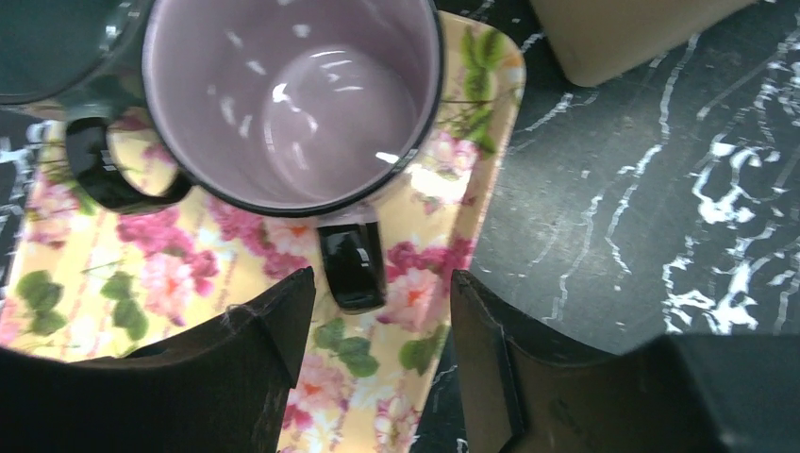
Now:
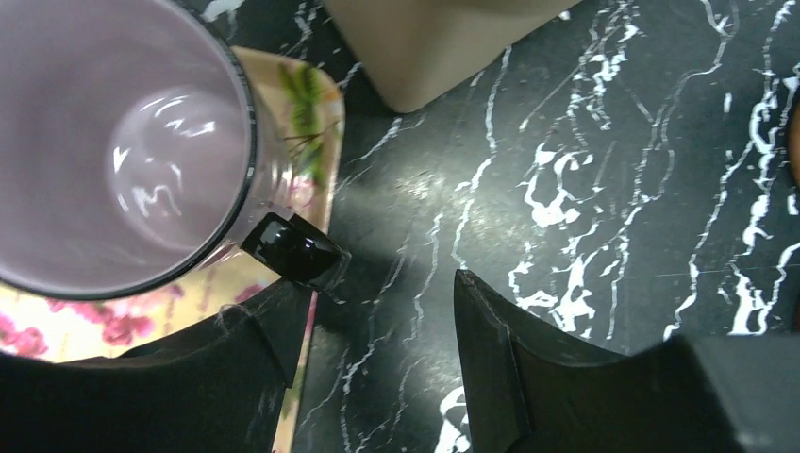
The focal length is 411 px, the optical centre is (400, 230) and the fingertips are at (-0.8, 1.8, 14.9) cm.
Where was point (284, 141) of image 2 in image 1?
[454, 104]
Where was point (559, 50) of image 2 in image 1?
[757, 35]
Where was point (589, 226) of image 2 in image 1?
[762, 229]
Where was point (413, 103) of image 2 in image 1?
[594, 77]
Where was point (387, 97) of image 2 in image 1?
[567, 69]
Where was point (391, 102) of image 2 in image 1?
[570, 74]
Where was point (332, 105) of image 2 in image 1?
[512, 71]
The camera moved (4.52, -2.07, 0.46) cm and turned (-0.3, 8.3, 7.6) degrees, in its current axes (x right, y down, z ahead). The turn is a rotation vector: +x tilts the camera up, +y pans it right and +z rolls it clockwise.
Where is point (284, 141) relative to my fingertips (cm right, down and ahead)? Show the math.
Match in image 1: (454, 104)
Lens distortion: small
Without the rotation = (454, 104) rotated by (0.3, -8.3, -7.6) degrees = (377, 100)
Parallax in x = 377 - 284 = 93 px
Pixels from centre = 377 - 400 = -23 px
Depth = (focal length * move right - pixels from centre * move ahead) / parallax = (411 * 4.52 - (-23) * 0.46) / 93 = (1857.72 - (-10.58)) / 93 = 1868.3 / 93 = 20.1 cm
Right of the camera = (x - centre x) * depth / focal length = (284 - 400) * 20.1 / 411 = -5.7 cm
Down from the camera = (y - centre y) * depth / focal length = (141 - 230) * 20.1 / 411 = -4.4 cm
From the fingertips = (right, down, depth) - fingertips = (-5.7, -4.4, 20.1) - (-0.8, 1.8, 14.9) = (-4.9, -6.2, 5.2) cm
Between the fingers? no
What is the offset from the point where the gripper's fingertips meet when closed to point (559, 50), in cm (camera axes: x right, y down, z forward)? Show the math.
Match in image 1: (757, 35)
Lens distortion: small
Without the rotation = (757, 35) rotated by (0.3, -8.3, -7.6) degrees = (640, 14)
Parallax in x = 640 - 559 = 81 px
Pixels from centre = 640 - 400 = 240 px
Depth = (focal length * move right - pixels from centre * move ahead) / parallax = (411 * 4.52 - 240 * 0.46) / 81 = (1857.72 - 110.4) / 81 = 1747.32 / 81 = 21.6 cm
Right of the camera ~ 8.5 cm
Down from the camera ~ -9.6 cm
From the fingertips = (right, down, depth) - fingertips = (8.5, -9.6, 21.6) - (-0.8, 1.8, 14.9) = (9.3, -11.4, 6.7) cm
Between the fingers? no
